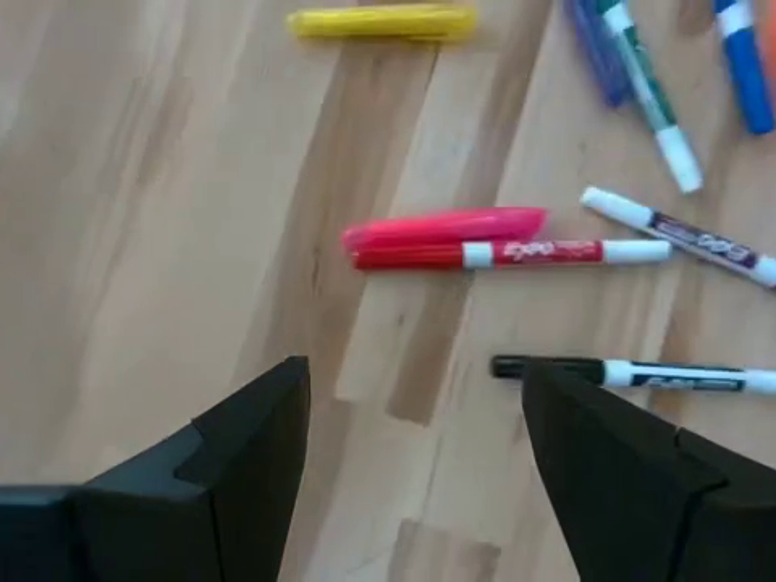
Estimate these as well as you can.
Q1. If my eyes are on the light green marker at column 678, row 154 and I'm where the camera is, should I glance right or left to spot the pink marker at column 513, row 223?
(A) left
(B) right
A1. A

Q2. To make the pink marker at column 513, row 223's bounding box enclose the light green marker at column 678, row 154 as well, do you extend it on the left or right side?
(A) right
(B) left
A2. A

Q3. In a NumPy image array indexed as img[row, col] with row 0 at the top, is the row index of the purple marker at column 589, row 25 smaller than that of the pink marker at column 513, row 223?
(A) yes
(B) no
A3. A

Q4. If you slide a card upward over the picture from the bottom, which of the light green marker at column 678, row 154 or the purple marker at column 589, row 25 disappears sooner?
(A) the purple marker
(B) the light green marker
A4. B

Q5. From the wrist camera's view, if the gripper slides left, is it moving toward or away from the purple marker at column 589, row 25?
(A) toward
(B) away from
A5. B

